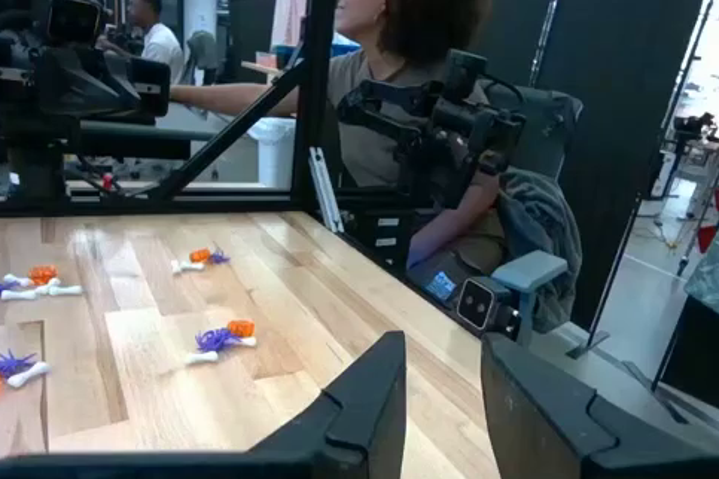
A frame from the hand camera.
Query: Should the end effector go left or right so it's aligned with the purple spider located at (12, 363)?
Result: left
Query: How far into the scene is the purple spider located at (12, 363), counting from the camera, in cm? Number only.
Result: 34.4
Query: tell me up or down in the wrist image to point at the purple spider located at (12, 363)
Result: down
